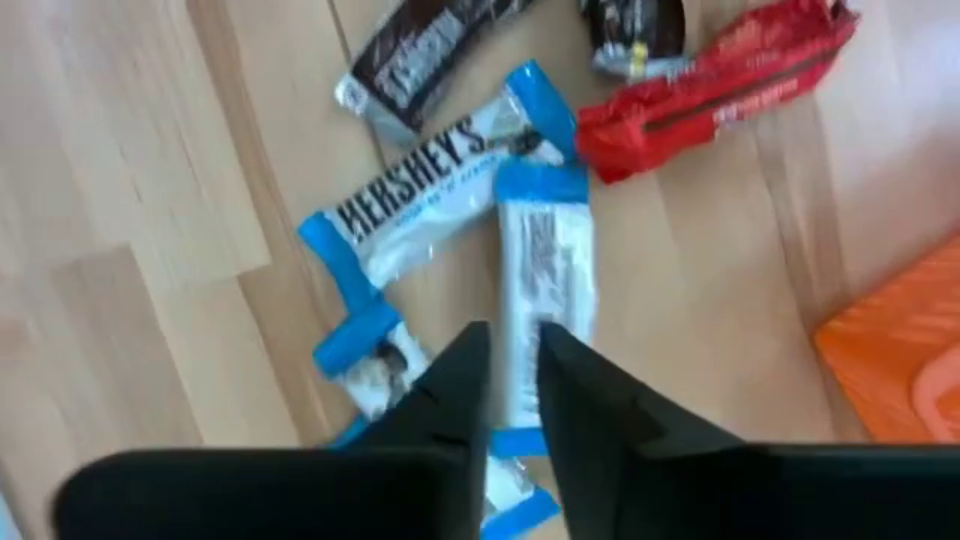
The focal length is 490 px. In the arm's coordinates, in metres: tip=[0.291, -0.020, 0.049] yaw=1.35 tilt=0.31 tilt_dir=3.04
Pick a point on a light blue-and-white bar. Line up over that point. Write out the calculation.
Light blue-and-white bar: at (534, 306)
Where the gripper would land: (517, 320)
Gap right in the picture ~ 0.005 m
Gap up in the picture ~ 0.005 m
Picture right, in the arm's axes = (cos(yaw), sin(yaw)) = (cos(1.35), sin(1.35)) = (0.219, 0.976)
Picture up, in the arm's axes = (-sin(yaw), cos(yaw)) = (-0.976, 0.219)
Move = gap right * picture right + gap up * picture up = 0.005 * (0.219, 0.976) + 0.005 * (-0.976, 0.219) = (-0.004, 0.006) m
New position = tip + move = (0.291, -0.020) + (-0.004, 0.006) = (0.287, -0.014) m
Distance to move = sqrt((-0.004)**2 + 0.006**2) = 0.007 m
Lined up before moving (within 0.02 m)? 0.007 < 0.02, so yes
